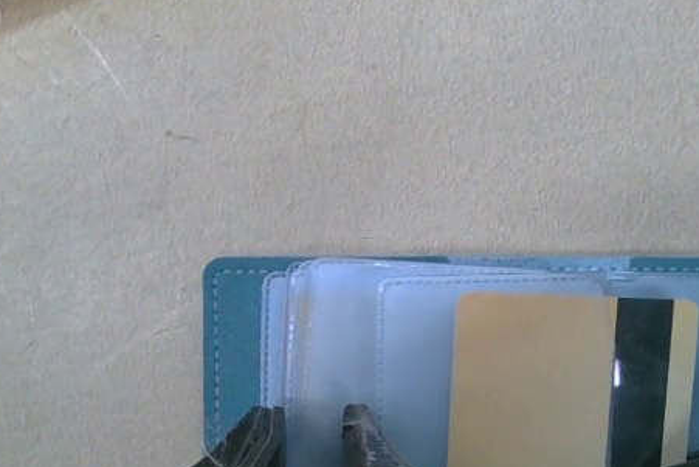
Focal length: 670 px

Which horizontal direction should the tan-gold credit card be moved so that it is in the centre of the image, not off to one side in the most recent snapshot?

left

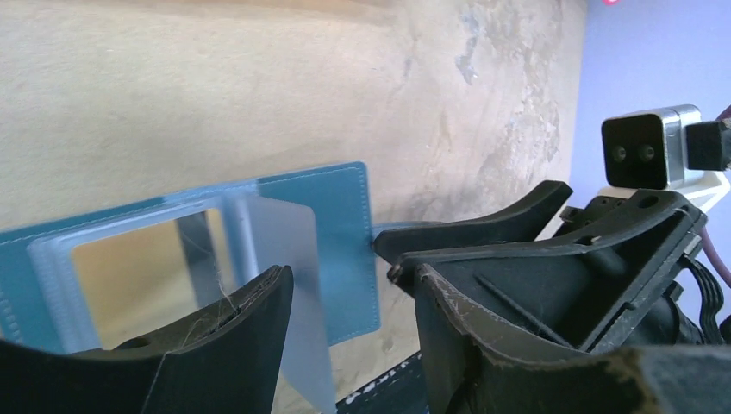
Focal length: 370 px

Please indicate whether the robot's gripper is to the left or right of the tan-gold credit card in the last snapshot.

right

